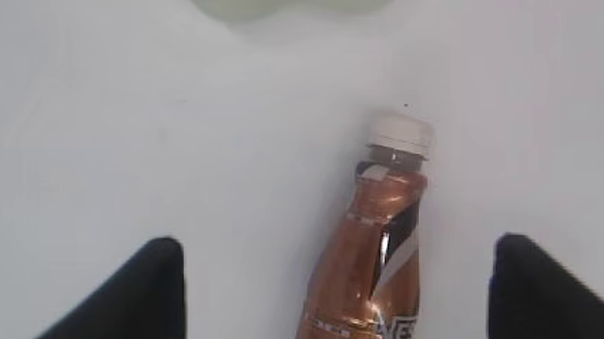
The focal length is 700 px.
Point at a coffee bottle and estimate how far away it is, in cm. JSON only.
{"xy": [359, 318], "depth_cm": 33.5}
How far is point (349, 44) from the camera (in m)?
0.394
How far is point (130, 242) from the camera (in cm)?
38.9
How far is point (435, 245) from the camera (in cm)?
39.2
